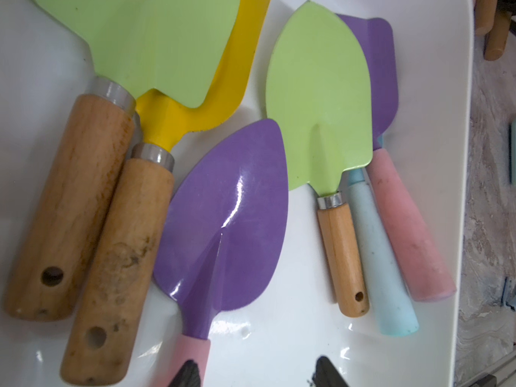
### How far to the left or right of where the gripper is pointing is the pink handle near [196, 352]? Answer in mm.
30mm left

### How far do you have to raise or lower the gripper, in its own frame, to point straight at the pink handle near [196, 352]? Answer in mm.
23mm down

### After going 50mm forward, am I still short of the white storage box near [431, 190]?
yes

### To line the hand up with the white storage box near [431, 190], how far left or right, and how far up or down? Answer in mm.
123mm right, 27mm up

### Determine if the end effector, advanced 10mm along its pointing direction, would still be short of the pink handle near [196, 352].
yes

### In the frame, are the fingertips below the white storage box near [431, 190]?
yes

